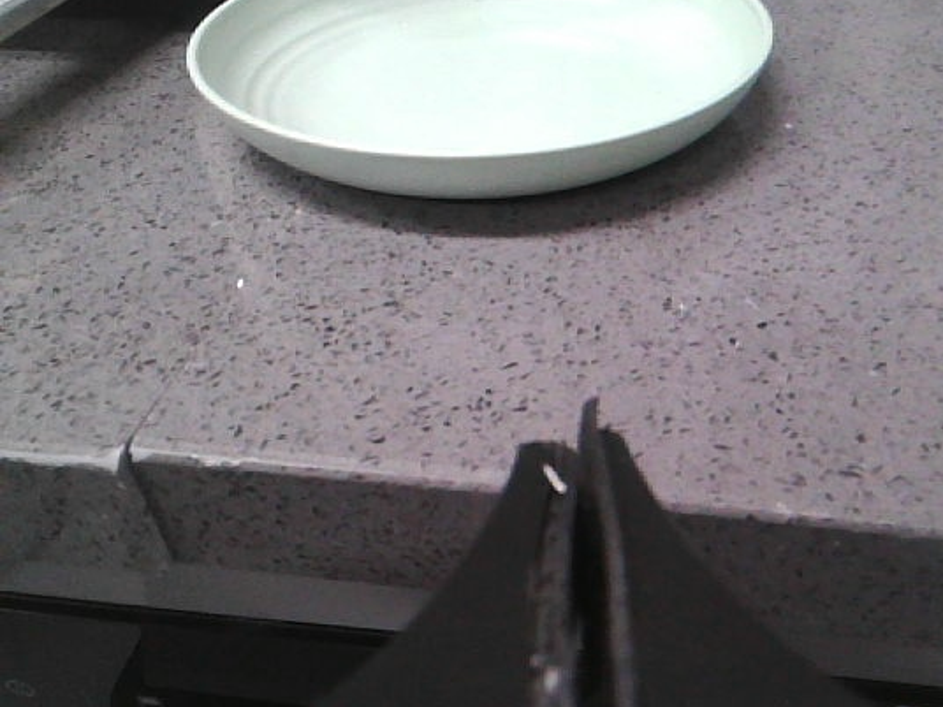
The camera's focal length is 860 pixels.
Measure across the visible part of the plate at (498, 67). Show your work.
Real size ≈ 17.6 cm
Edges: (189, 68), (760, 68)
Apparent size = 760 - 189 = 571 px
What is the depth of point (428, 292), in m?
0.224
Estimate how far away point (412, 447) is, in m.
0.181
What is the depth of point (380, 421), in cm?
18.7
